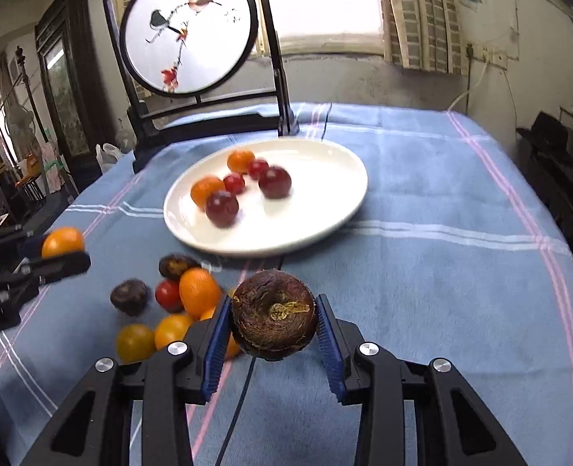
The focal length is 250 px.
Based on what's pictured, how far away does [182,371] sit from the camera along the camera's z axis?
0.067 meters

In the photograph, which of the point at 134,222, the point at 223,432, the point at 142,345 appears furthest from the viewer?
the point at 134,222

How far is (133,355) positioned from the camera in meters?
0.158

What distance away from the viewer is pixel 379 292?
7.93 inches

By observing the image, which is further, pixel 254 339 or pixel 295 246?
pixel 295 246

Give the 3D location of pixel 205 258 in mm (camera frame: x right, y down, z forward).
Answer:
(-86, 27, 258)

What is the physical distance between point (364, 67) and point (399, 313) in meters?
1.049

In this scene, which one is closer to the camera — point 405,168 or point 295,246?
point 295,246

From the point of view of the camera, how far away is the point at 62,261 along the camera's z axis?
11.0 cm

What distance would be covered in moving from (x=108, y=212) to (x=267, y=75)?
0.951 metres

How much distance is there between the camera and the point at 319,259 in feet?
0.784

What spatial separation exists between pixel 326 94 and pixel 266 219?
37.54 inches

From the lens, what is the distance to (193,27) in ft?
1.064

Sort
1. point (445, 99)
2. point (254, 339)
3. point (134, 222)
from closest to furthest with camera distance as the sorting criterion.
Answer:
point (254, 339), point (134, 222), point (445, 99)

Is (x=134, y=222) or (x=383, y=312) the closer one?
(x=383, y=312)

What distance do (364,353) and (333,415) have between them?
0.336 ft

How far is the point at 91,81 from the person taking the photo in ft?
3.269

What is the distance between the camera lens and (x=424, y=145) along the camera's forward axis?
0.397 m

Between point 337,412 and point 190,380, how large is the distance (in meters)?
0.122

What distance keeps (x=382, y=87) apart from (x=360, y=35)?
0.254 m

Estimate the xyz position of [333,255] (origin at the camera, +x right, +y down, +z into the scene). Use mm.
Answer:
(45, 21, 241)

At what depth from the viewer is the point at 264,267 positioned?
9.44 inches

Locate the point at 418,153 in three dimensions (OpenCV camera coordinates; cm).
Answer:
(22.7, -13.5, 37.5)
